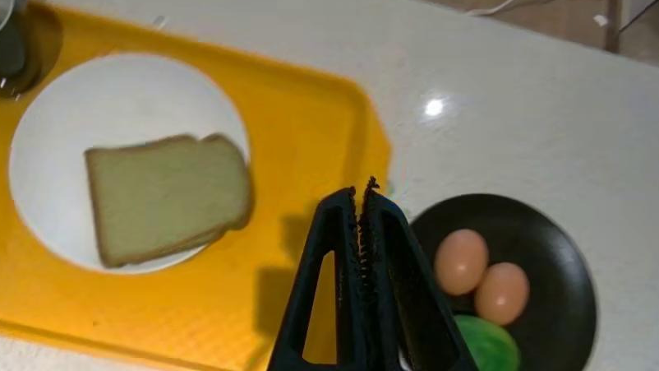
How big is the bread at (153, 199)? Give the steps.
Actual span ≈ 13.1 cm
Endpoints: (93, 209), (249, 185)
Apparent span = sqrt((249 - 93)^2 + (209 - 185)^2) = 158 px
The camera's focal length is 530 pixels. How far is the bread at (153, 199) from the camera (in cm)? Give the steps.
Depth = focal length * actual span / apparent span = 530 * 13.1 / 158 = 43.9 cm
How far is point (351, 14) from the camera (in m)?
0.545
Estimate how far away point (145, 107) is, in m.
0.477
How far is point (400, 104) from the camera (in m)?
0.529
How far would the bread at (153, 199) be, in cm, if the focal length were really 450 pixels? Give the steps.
Depth = focal length * actual span / apparent span = 450 * 13.1 / 158 = 37.3 cm
